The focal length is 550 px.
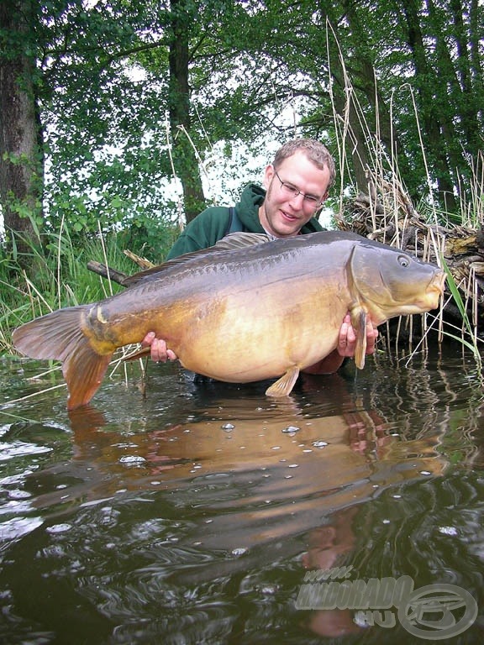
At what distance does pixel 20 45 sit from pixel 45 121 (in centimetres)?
172

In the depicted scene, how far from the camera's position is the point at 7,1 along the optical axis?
6.83 meters

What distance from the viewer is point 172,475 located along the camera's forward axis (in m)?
1.56

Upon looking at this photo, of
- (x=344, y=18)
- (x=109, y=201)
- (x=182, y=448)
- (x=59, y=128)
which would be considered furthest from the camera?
(x=344, y=18)

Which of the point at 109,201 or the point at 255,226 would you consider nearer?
the point at 255,226

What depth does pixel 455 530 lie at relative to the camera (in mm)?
1128

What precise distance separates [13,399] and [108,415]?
30.0 inches

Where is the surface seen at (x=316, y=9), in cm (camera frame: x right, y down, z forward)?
(163, -685, 1204)

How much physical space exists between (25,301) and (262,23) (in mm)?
8324

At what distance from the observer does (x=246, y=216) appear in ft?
10.6

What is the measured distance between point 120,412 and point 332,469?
1.24 m

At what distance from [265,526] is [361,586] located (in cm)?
28

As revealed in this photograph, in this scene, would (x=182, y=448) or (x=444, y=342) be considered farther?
(x=444, y=342)

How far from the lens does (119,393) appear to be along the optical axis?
3002 mm

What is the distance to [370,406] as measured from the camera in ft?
7.84

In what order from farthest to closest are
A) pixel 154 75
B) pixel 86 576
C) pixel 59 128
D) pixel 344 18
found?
1. pixel 344 18
2. pixel 154 75
3. pixel 59 128
4. pixel 86 576

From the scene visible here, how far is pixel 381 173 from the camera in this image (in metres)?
4.04

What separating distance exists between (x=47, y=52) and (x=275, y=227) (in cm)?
674

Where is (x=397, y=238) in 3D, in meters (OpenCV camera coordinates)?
(1.06, -0.58, 3.76)

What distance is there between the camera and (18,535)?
121 cm

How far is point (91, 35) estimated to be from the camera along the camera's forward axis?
25.2 ft

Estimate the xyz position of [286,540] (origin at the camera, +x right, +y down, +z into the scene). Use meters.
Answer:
(0.09, 0.45, 1.13)

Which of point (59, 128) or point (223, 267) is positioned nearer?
point (223, 267)
